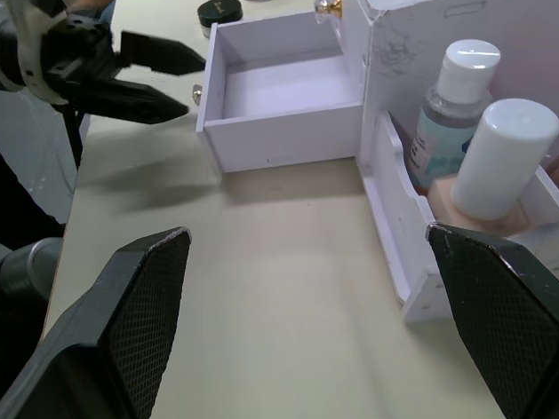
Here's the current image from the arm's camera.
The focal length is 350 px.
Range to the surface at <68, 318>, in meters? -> Looks like 0.061 m.
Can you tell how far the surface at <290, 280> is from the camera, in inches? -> Somewhere near 8.9 in.
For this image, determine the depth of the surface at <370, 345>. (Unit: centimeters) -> It's about 19.7 cm away.
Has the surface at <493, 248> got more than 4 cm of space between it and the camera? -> yes
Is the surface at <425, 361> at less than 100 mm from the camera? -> no
